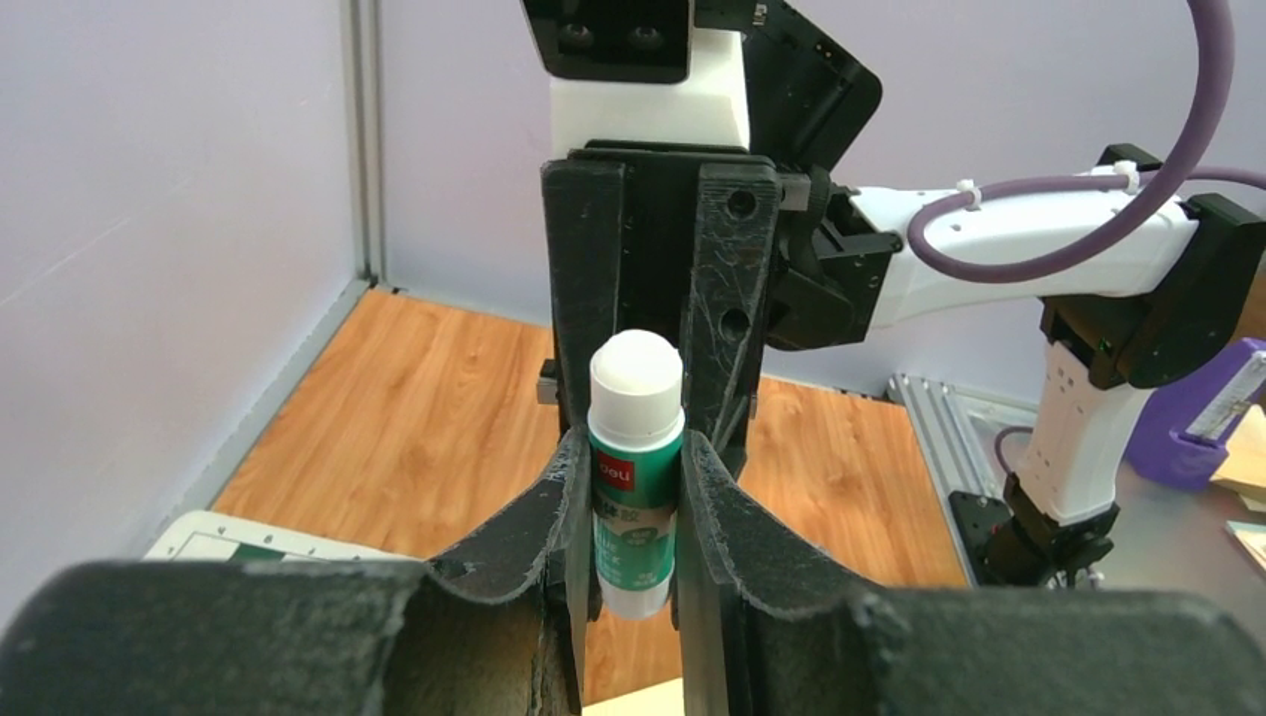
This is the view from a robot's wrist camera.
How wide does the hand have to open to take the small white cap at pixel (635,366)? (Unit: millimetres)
16 mm
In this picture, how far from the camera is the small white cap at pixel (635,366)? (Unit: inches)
4.7 in
